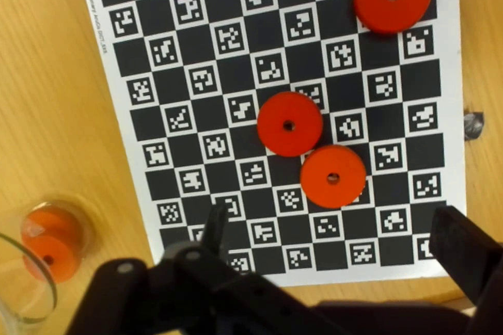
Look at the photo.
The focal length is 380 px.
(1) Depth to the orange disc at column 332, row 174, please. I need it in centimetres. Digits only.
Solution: 22.2
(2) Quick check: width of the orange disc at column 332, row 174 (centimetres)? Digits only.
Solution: 3.6
